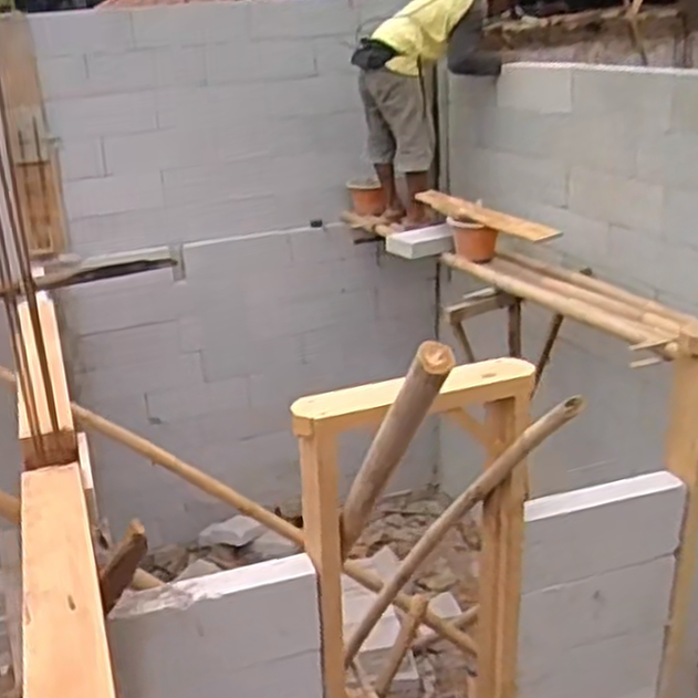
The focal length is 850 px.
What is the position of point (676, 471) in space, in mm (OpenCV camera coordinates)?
(733, 279, 2012)

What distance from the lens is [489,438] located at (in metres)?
1.804

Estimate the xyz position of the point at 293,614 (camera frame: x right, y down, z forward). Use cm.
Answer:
(-11.6, 54.5, 174.1)

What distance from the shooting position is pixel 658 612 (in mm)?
2110

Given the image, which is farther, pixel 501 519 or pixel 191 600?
pixel 501 519

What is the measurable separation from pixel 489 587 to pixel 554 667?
1.628 ft

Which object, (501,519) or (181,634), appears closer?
(181,634)

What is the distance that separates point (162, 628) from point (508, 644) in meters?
0.795

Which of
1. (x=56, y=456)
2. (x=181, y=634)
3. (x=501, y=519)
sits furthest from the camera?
(x=501, y=519)

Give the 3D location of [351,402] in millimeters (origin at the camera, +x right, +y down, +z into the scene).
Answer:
(1, 99, 1591)

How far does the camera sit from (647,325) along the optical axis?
9.189 ft

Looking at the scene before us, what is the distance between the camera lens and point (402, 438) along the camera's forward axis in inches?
56.33

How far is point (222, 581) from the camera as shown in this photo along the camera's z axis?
5.635ft

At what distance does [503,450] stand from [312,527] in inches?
16.65

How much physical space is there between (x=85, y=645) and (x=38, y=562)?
0.212 meters

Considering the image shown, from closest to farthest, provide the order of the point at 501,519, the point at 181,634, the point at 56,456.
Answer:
the point at 56,456
the point at 181,634
the point at 501,519

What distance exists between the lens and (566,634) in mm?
2167

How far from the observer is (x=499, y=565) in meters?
1.871

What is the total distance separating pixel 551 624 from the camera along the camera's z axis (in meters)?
2.146

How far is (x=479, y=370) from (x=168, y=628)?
0.840 metres

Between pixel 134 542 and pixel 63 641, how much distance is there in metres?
0.389

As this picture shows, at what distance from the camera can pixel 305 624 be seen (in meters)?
1.757
